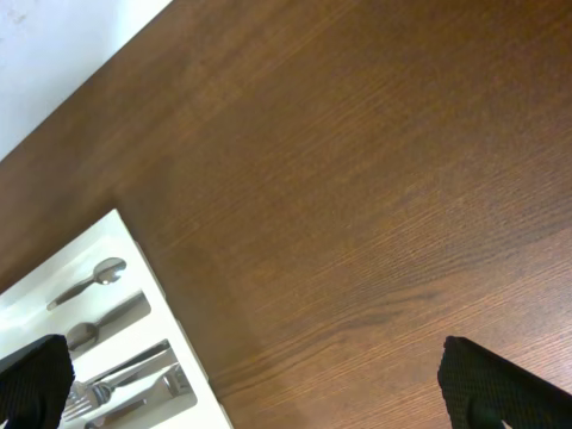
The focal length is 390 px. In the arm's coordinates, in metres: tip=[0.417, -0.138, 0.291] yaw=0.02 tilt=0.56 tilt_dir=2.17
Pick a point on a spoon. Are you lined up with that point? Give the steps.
Spoon: pixel (107, 269)
Going straight down, the gripper lands at: (352, 257)
Gap right in the image: about -0.284 m
Gap up in the image: about -0.023 m
Image right, in the arm's axes = (cos(yaw), sin(yaw)) = (cos(0.02), sin(0.02)) = (1.000, 0.020)
Image up, in the arm's axes = (-sin(yaw), cos(yaw)) = (-0.020, 1.000)
Move = gap right * image right + gap up * image up = -0.284 * (1.000, 0.020) + (-0.023) * (-0.020, 1.000) = (-0.284, -0.029) m
Goal = tip + move = (0.417, -0.138) + (-0.284, -0.029) = (0.133, -0.167) m
Length of the move = sqrt((-0.284)^2 + (-0.029)^2) = 0.285 m
Lined up (within 0.02 m)? 0.285 >= 0.02, so no
